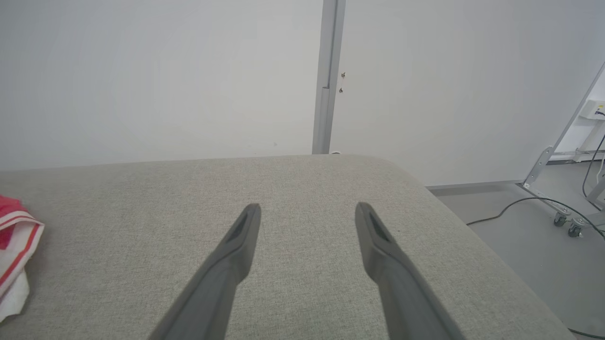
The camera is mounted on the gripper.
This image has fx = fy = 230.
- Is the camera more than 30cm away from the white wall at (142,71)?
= Yes.
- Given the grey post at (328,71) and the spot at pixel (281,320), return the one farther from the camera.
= grey post at (328,71)
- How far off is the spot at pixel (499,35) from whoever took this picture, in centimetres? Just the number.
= 63.5
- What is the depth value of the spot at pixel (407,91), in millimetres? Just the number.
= 671
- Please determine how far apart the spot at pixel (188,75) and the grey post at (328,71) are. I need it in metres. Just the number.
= 0.329
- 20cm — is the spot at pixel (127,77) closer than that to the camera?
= No.
